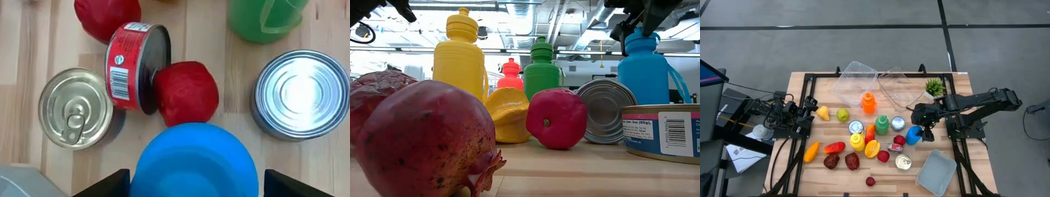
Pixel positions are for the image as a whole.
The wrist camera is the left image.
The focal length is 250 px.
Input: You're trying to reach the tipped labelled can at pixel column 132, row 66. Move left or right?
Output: left
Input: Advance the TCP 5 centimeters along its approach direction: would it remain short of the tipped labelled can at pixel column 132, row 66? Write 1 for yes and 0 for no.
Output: 1
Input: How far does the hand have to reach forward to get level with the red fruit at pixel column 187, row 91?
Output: approximately 11.4 centimeters
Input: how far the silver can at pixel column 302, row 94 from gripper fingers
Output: approximately 16.8 centimeters
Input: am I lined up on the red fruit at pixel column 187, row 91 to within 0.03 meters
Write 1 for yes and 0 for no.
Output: 1
